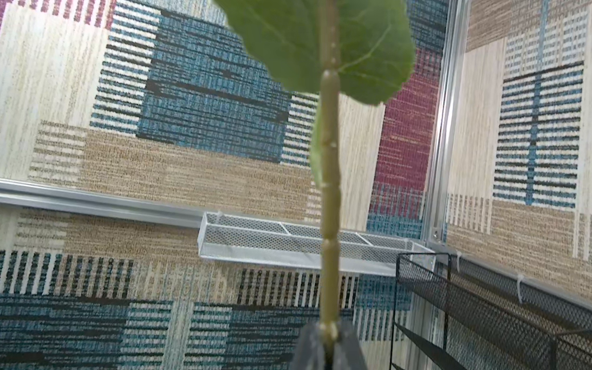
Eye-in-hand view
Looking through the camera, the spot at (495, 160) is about 667 mm away.
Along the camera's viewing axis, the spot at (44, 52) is 594 mm out.
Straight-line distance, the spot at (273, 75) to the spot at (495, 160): 690 mm.
